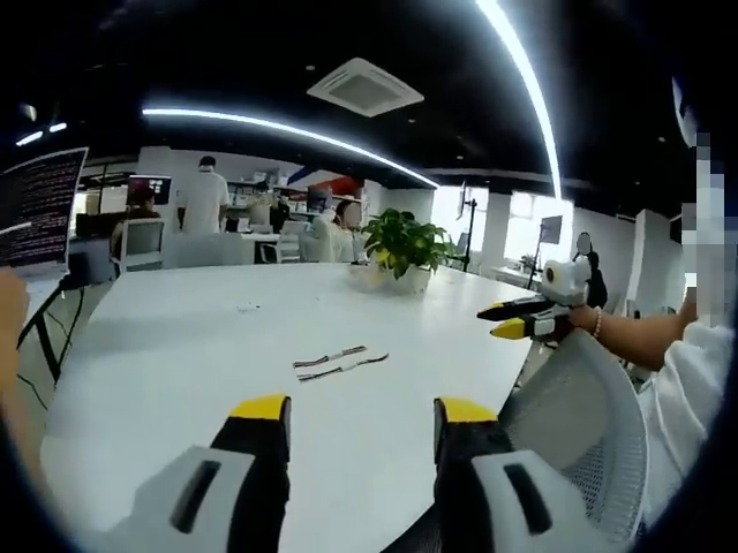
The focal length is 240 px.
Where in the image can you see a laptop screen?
(42, 207)

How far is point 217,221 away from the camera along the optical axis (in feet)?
7.178

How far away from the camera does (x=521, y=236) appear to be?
4511 millimetres

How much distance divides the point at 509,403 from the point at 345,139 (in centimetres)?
518.6

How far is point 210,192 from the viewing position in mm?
2004

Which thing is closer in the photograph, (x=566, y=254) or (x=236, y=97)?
(x=236, y=97)

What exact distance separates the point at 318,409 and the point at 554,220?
3262 mm

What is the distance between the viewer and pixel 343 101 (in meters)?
2.369

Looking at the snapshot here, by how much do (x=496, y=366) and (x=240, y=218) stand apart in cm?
578.0

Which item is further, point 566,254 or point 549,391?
point 566,254

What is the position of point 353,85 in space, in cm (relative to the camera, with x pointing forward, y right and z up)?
(196.5, -12.7, 217.9)

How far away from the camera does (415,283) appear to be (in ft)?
3.041

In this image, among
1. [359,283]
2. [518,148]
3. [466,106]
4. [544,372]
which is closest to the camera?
[544,372]

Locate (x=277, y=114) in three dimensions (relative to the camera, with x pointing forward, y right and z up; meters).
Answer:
(3.177, -1.493, 2.933)

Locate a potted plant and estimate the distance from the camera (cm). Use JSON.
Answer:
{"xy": [404, 248], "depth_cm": 90.0}

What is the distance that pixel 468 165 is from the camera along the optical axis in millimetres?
4594

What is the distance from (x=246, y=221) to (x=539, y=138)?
19.730 feet

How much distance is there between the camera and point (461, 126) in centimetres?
297.6

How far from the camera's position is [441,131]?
335.7 cm
